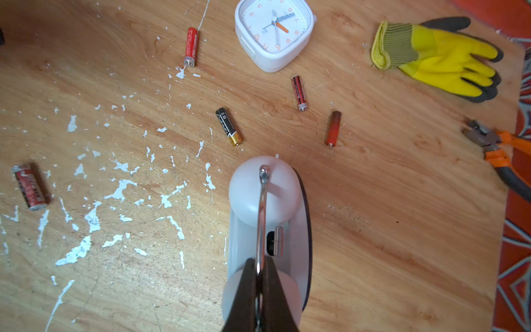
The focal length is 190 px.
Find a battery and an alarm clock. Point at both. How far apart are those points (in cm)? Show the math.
Battery: pixel (229, 127), depth ≈ 23.9 cm
Alarm clock: pixel (275, 33), depth ≈ 25.0 cm
Gap in the image plane ≈ 13.3 cm
Depth gap = 25.0 − 23.9 = 1.1 cm
Total distance = √(gap in the image plane² + depth gap²) = √(13.3² + 1.1²) = 13.3 cm
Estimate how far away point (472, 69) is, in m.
0.32
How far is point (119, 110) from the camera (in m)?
0.23
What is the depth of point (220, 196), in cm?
23.8
